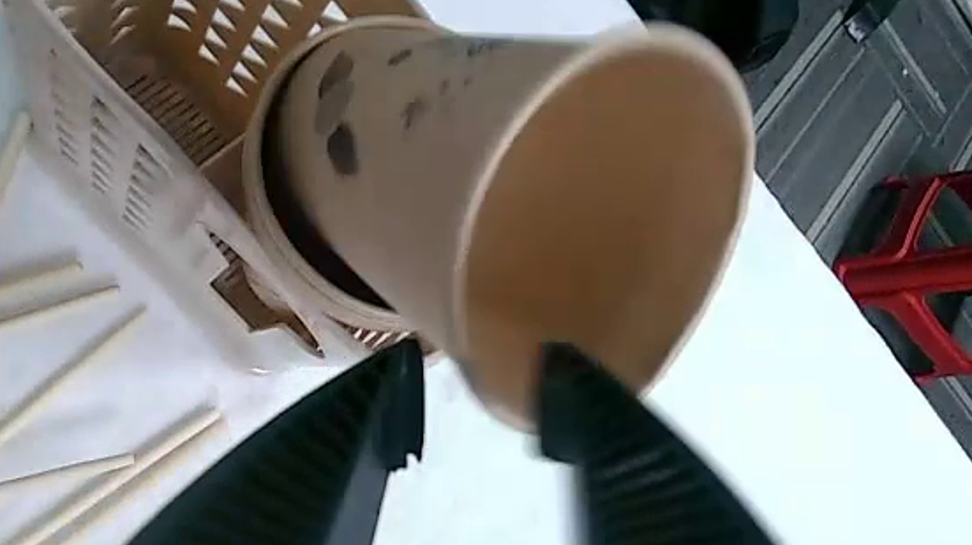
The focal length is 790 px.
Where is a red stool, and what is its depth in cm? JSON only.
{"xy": [893, 279], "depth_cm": 161.6}
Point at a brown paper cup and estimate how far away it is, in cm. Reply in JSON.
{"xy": [540, 244], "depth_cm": 19.3}
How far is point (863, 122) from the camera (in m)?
1.786
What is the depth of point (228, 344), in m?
0.324
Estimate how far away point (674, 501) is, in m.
0.098
